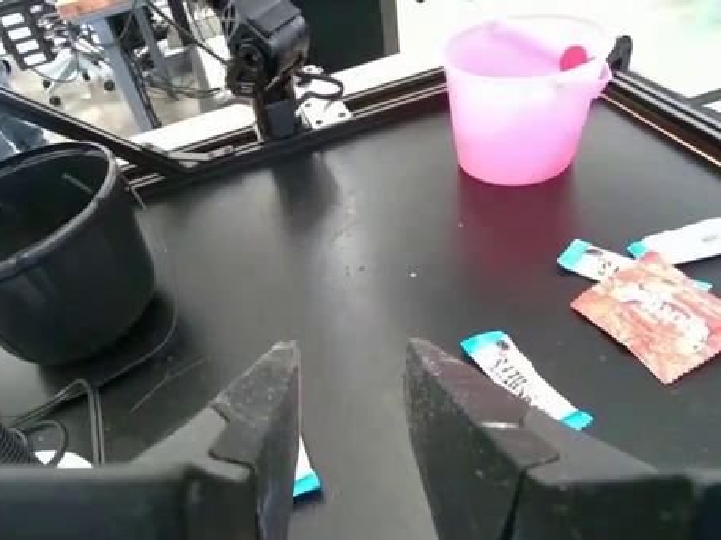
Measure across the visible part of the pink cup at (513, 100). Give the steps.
Real size ≈ 11.9 cm
Endpoints: (449, 100), (591, 100)
Size in the image = 591 - 449 = 142 px
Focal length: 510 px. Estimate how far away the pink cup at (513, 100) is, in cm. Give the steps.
Depth = focal length * real size / size in the image = 510 * 11.9 / 142 = 42.7 cm
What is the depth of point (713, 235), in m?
0.40
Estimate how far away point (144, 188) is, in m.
0.63
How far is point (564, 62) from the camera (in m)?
0.50
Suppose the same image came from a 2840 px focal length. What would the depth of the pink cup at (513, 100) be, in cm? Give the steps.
Depth = focal length * real size / size in the image = 2840 * 11.9 / 142 = 238.0 cm
